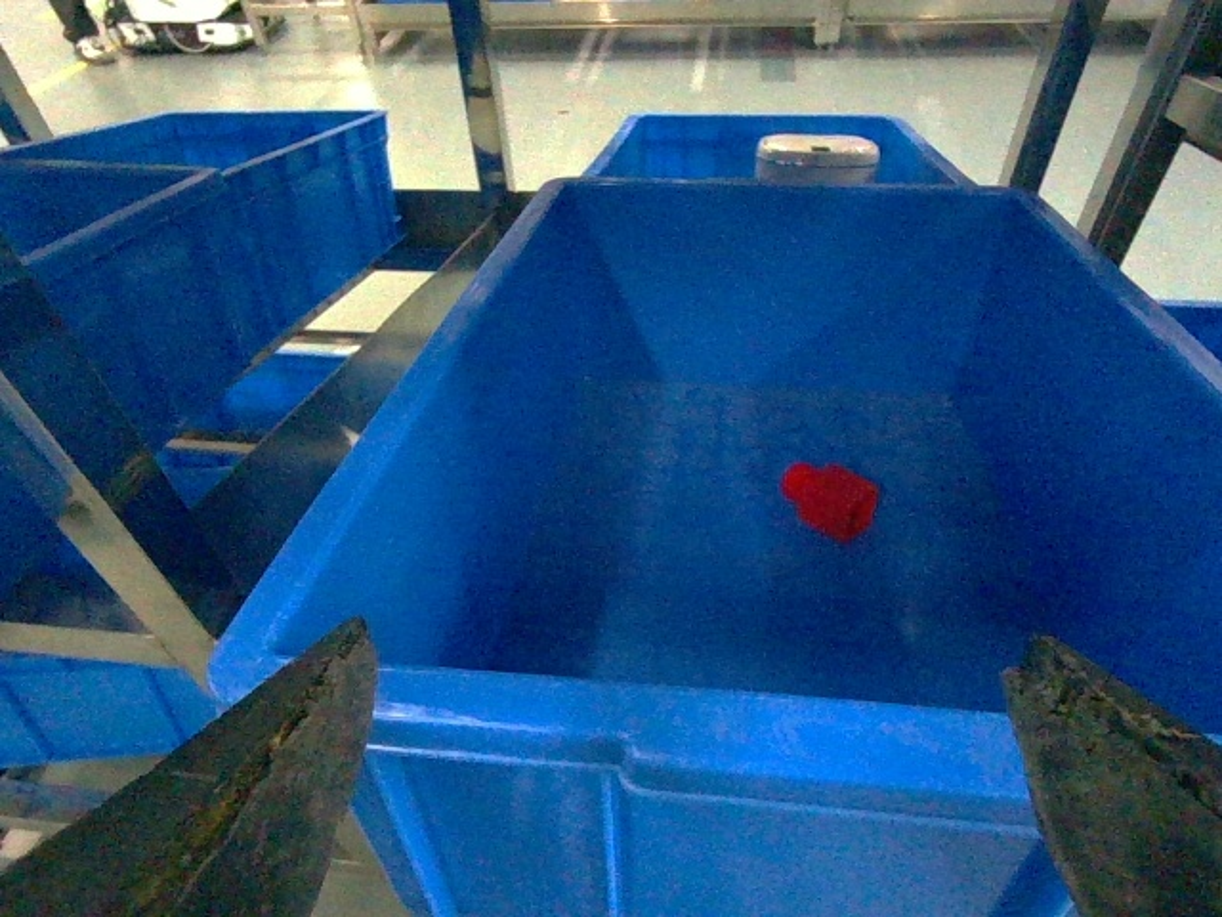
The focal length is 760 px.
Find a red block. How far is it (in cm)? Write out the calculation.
Pixel: (831, 501)
Edge pixels: (784, 475), (873, 520)
Size in pixels = √((873 - 784)² + (520 - 475)²) = 100 px
Actual size ≈ 6.4 cm
Depth = focal length × actual size / size in pixels = 760 × 6.4 / 100 = 48.6 cm
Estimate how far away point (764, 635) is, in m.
0.44
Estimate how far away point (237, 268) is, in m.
0.69
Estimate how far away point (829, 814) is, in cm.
17.9
